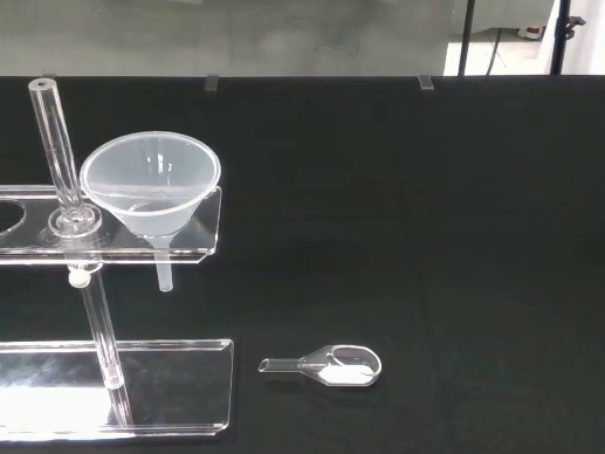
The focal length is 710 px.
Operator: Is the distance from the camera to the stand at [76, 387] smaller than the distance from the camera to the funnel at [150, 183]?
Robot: No
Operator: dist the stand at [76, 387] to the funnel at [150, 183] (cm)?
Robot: 21.3 cm
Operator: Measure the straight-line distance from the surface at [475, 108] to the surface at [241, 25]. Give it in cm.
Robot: 55.8 cm
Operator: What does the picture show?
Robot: A translucent funnel sits in a clear stand on a black-covered table, with a small clear scoop lying to its right.
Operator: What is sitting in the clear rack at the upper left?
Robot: A translucent plastic funnel.
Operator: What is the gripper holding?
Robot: Nothing; no gripper is visible.
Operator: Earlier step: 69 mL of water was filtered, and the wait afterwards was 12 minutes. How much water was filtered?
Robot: 69 mL of water was filtered.
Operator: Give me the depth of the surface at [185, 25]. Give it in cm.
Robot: 135.8 cm
